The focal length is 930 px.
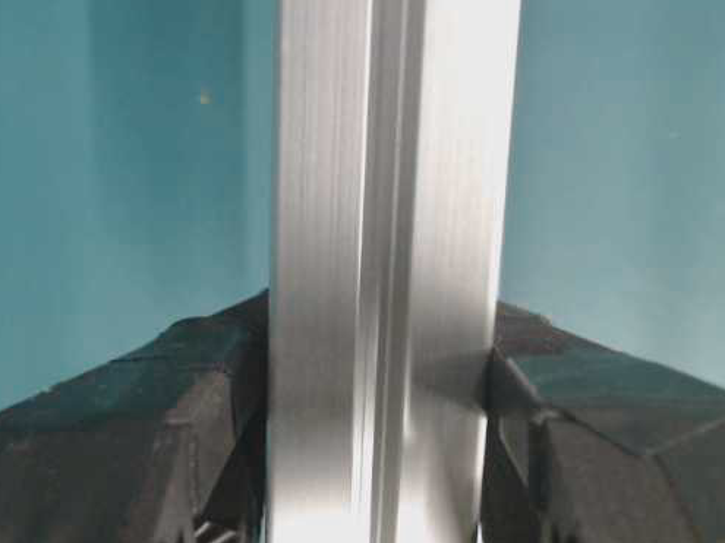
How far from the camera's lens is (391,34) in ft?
0.381

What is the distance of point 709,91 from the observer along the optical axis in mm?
307

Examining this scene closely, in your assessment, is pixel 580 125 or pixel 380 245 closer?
pixel 380 245

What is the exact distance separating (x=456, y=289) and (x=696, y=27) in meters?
0.224

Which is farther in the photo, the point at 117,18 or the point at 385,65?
the point at 117,18

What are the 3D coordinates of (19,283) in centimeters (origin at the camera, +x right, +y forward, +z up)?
(-12.0, 32.7, -0.4)

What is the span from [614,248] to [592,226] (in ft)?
0.036

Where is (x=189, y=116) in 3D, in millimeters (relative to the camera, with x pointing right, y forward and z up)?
(-58, 314, 52)

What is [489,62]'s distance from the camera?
114 millimetres

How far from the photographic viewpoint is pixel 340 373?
0.393 ft

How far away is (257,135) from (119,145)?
0.047 metres

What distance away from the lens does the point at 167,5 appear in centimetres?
30.7

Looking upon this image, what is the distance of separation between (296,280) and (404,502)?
0.033m

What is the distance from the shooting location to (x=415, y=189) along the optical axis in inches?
4.57

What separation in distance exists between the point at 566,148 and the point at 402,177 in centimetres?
20.8

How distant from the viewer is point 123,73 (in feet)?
1.023

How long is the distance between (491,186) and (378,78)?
0.020 m

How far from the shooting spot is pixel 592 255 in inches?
12.60

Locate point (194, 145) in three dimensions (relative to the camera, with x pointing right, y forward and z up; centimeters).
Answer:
(-5.7, 31.6, 4.3)

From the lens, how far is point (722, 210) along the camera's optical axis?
31.5cm

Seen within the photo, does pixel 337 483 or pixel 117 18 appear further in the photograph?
pixel 117 18
